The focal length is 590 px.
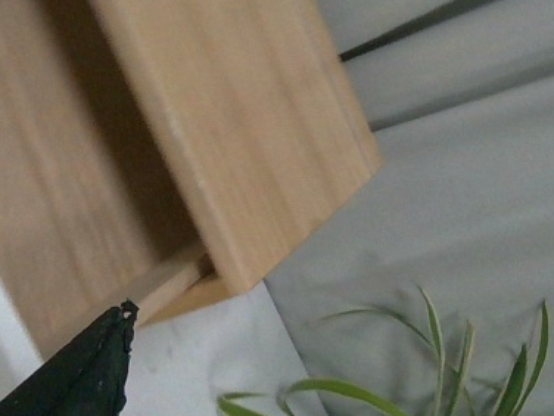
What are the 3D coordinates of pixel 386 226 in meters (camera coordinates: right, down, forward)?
(0.104, 0.017, 0.551)

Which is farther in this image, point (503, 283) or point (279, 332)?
point (279, 332)

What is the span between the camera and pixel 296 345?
645 mm

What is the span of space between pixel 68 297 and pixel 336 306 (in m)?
0.365

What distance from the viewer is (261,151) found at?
308mm

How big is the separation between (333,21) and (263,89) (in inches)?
7.27

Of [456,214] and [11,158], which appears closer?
[11,158]

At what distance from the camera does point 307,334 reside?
0.633m

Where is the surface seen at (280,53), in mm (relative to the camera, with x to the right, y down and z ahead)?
(3, -100, 377)

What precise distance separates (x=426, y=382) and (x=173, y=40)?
1.437ft

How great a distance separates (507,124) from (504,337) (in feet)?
0.646

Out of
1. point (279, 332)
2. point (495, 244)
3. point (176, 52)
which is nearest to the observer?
point (176, 52)

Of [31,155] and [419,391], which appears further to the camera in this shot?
[419,391]

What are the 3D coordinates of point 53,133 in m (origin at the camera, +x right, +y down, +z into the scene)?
(-0.114, -0.038, 0.303)

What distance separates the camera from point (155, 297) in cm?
25.2

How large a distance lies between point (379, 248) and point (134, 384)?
0.250m

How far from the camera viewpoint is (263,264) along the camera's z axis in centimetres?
27.2

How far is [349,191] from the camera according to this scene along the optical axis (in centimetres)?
39.9

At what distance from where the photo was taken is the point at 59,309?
0.900ft

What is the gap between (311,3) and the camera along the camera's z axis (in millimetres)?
473

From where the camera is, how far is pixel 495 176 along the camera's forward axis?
1.608 ft

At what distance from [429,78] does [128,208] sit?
278 millimetres

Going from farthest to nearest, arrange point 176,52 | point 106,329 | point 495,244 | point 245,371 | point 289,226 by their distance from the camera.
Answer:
point 245,371, point 495,244, point 289,226, point 176,52, point 106,329
